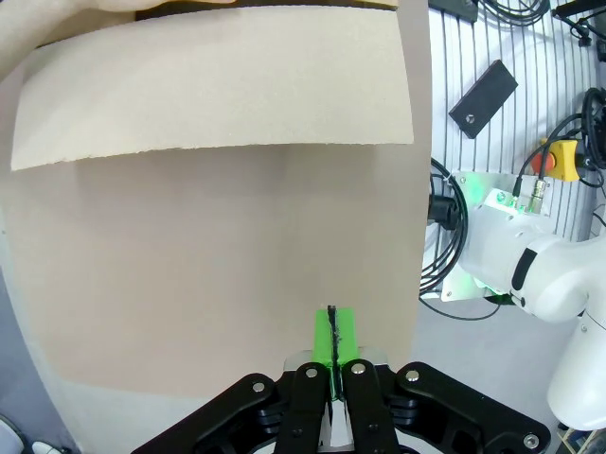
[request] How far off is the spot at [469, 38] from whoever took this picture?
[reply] Approx. 51.0 cm
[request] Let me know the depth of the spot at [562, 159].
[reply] Approx. 55.1 cm
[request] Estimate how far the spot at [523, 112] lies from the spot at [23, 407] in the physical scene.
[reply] Approx. 232.0 cm
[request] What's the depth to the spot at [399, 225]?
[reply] Approx. 42.4 cm
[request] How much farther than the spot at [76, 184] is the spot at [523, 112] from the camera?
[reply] Approx. 24.3 cm
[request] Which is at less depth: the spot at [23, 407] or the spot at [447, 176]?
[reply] The spot at [447, 176]
